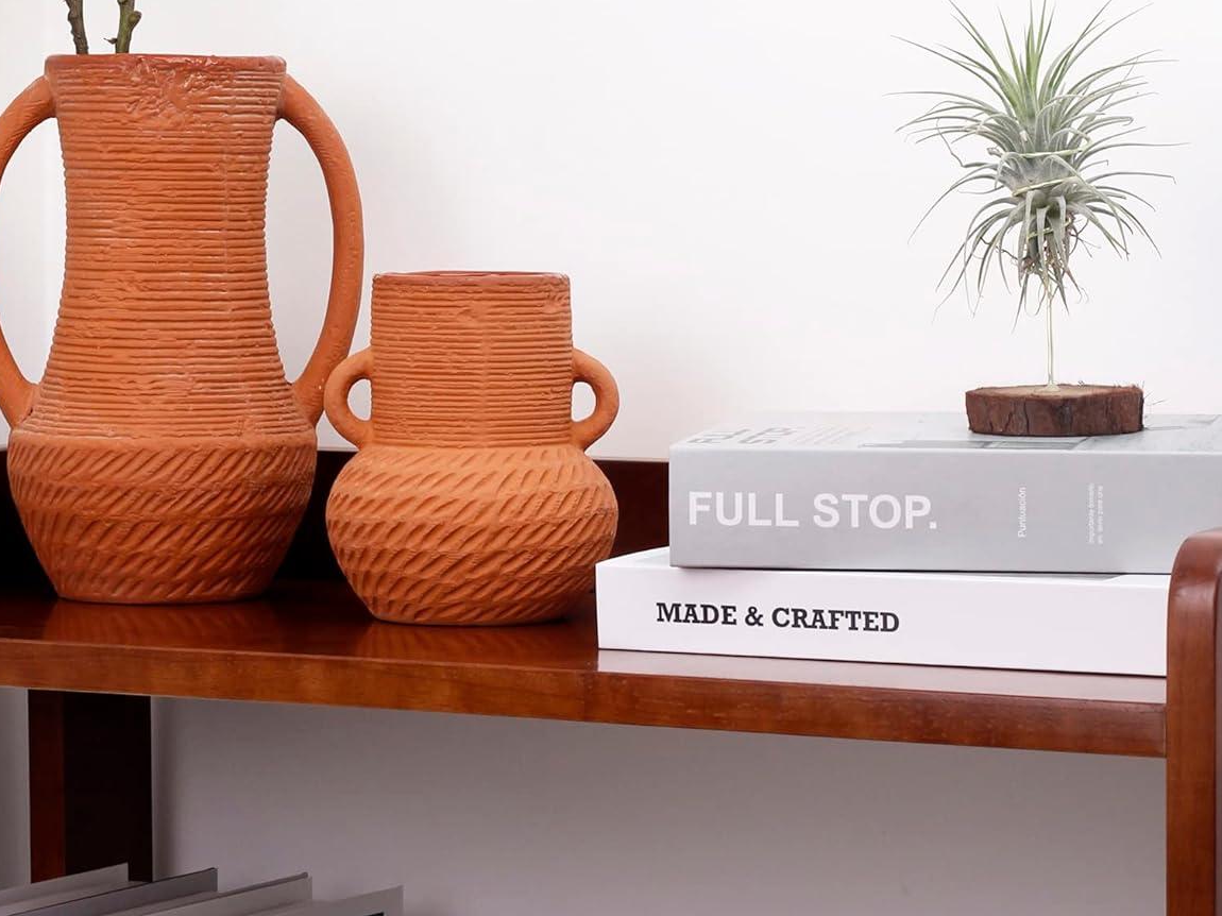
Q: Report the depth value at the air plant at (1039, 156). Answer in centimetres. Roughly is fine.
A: ~142 centimetres
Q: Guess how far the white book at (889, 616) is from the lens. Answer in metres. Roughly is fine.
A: ~1.34 metres
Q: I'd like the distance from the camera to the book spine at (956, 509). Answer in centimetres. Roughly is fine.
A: ~134 centimetres
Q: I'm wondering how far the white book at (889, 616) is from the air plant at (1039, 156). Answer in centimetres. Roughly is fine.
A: ~23 centimetres
